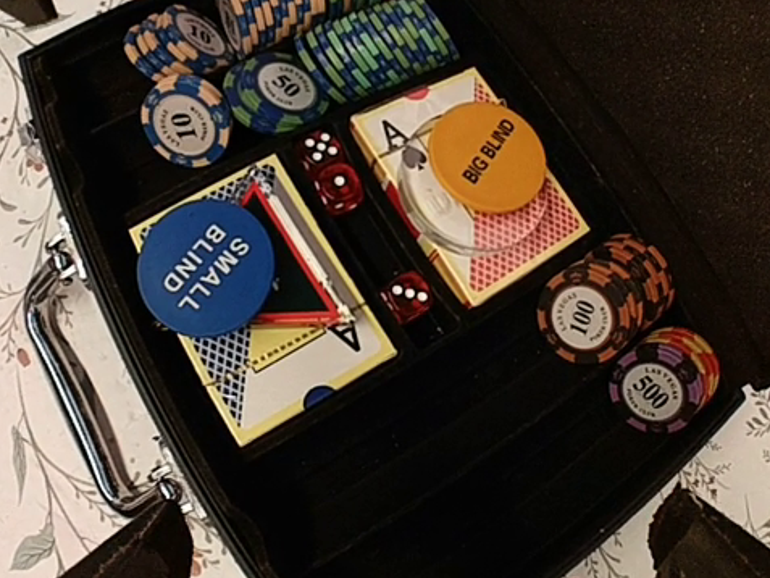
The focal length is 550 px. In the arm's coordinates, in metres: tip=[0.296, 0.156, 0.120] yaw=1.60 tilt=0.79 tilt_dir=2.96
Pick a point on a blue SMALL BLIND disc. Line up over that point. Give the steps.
Blue SMALL BLIND disc: at (205, 267)
Going straight down, the gripper lands at: (366, 487)
Offset right in the image: about -0.057 m
Offset up in the image: about 0.074 m
Image right, in the arm's axes = (cos(yaw), sin(yaw)) = (cos(1.60), sin(1.60)) = (-0.029, 1.000)
Image up, in the arm's axes = (-sin(yaw), cos(yaw)) = (-1.000, -0.029)
Move = offset right * image right + offset up * image up = -0.057 * (-0.029, 1.000) + 0.074 * (-1.000, -0.029) = (-0.072, -0.059) m
New position = tip + move = (0.296, 0.156) + (-0.072, -0.059) = (0.224, 0.097) m
Length of the move = sqrt((-0.072)^2 + (-0.059)^2) = 0.093 m
Lined up already (within 0.02 m)? 0.093 >= 0.02, so no
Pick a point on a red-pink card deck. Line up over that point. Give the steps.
Red-pink card deck: at (518, 226)
Going straight down, the gripper lands at: (366, 487)
Offset right in the image: about 0.057 m
Offset up in the image: about 0.097 m
Image right, in the arm's axes = (cos(yaw), sin(yaw)) = (cos(1.60), sin(1.60)) = (-0.029, 1.000)
Image up, in the arm's axes = (-sin(yaw), cos(yaw)) = (-1.000, -0.029)
Move = offset right * image right + offset up * image up = 0.057 * (-0.029, 1.000) + 0.097 * (-1.000, -0.029) = (-0.099, 0.054) m
New position = tip + move = (0.296, 0.156) + (-0.099, 0.054) = (0.197, 0.210) m
Length of the move = sqrt((-0.099)^2 + 0.054^2) = 0.113 m
Lined up already (within 0.02 m)? 0.113 >= 0.02, so no
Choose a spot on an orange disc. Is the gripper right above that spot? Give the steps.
Orange disc: at (488, 157)
Going straight down, the gripper lands at: (366, 487)
Offset right in the image: about 0.044 m
Offset up in the image: about 0.122 m
Image right, in the arm's axes = (cos(yaw), sin(yaw)) = (cos(1.60), sin(1.60)) = (-0.029, 1.000)
Image up, in the arm's axes = (-sin(yaw), cos(yaw)) = (-1.000, -0.029)
Move = offset right * image right + offset up * image up = 0.044 * (-0.029, 1.000) + 0.122 * (-1.000, -0.029) = (-0.123, 0.040) m
New position = tip + move = (0.296, 0.156) + (-0.123, 0.040) = (0.173, 0.196) m
Length of the move = sqrt((-0.123)^2 + 0.040^2) = 0.129 m
Lined up (within 0.02 m)? 0.129 >= 0.02, so no
